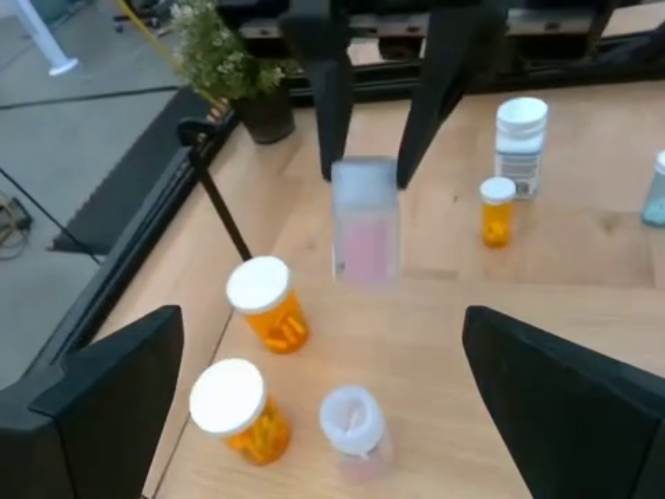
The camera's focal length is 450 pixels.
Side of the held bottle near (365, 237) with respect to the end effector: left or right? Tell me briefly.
My answer: right.
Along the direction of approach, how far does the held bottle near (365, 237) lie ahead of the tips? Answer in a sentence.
I'd say 4.1 inches.
